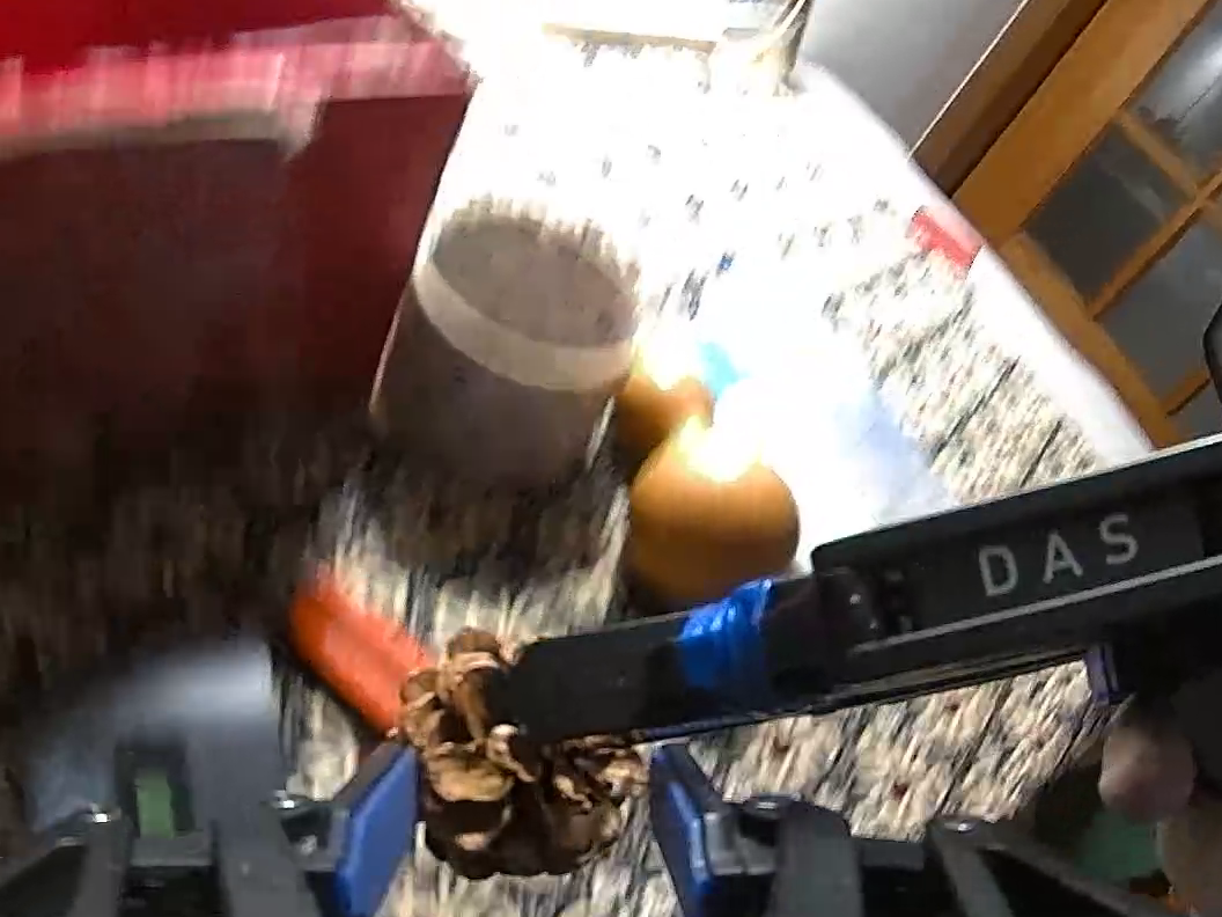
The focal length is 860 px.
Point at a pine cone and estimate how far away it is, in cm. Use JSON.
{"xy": [508, 804], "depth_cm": 14.7}
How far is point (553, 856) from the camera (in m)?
0.150
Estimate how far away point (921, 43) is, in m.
1.088
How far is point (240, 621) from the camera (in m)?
0.232
